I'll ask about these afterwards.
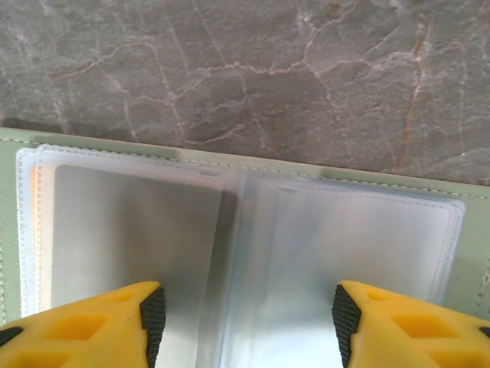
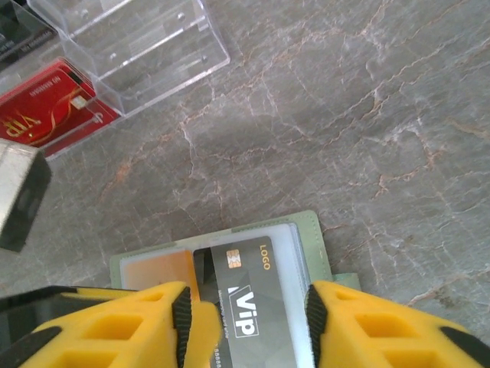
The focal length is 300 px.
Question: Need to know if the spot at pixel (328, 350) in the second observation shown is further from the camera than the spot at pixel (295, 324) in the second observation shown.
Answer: No.

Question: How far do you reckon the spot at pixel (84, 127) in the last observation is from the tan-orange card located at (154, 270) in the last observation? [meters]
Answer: About 0.133 m.

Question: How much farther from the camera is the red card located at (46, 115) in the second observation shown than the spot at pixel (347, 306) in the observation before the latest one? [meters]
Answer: 0.149 m.

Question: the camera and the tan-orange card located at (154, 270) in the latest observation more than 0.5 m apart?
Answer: No.

